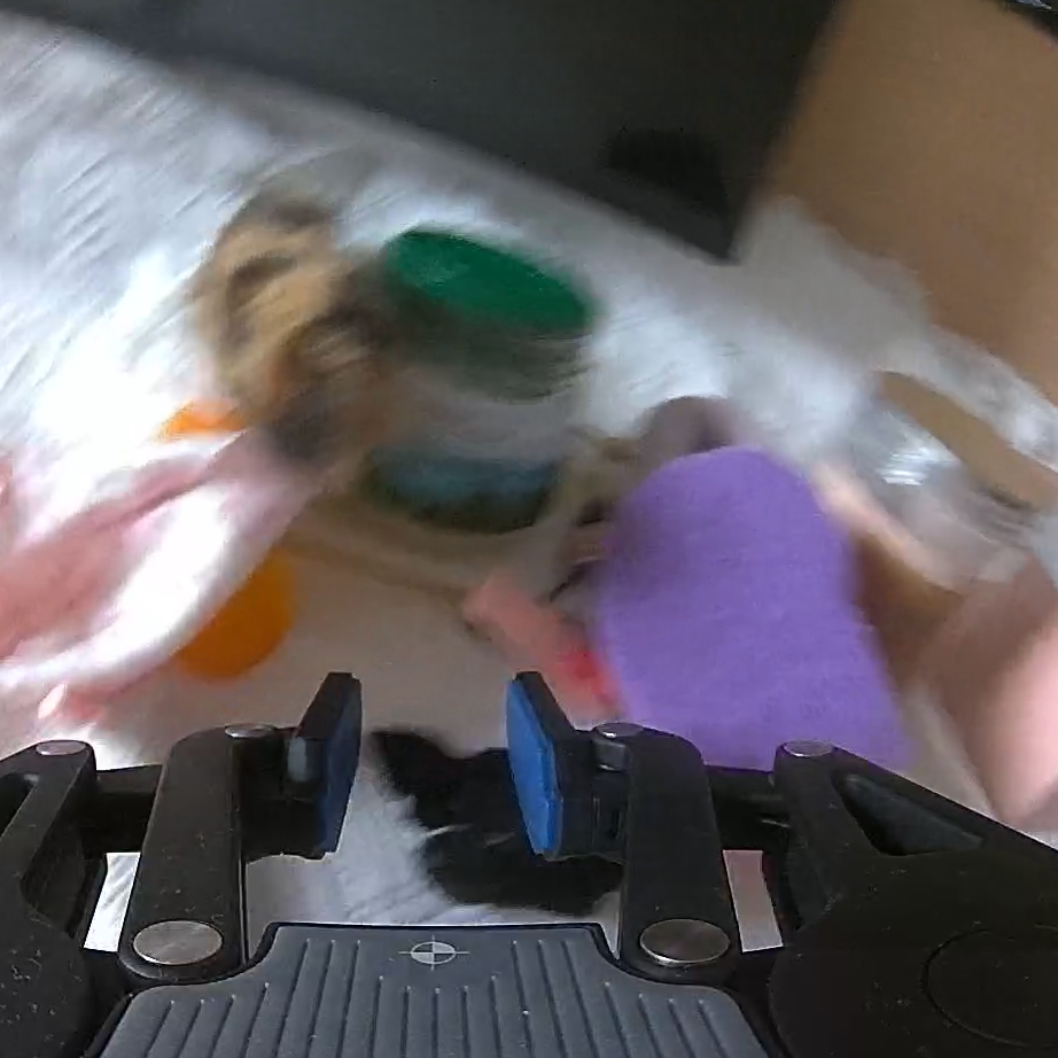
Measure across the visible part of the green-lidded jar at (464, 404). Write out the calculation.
Actual size ≈ 8.9 cm
Endpoints: (443, 525), (494, 244)
Size in the image = √((494 − 443)² + (525 − 244)²) = 286 px
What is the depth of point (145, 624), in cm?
16.7
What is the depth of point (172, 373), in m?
0.22
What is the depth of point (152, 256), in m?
0.28
